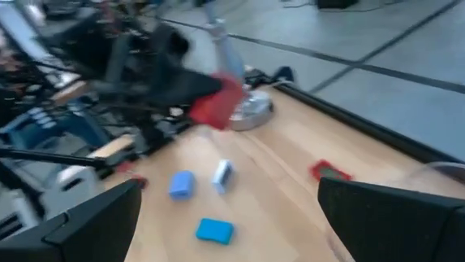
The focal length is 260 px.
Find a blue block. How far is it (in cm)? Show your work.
Location: (215, 230)
Edges: (213, 240), (217, 220)
Size in pixels = √((217 − 213)² + (240 − 220)²) = 20 px
Actual size ≈ 3.4 cm
Depth = focal length × actual size ÷ size in pixels = 260 × 3.4 ÷ 20 = 44.2 cm
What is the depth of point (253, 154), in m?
0.576
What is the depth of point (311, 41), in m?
2.773
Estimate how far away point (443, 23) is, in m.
2.080
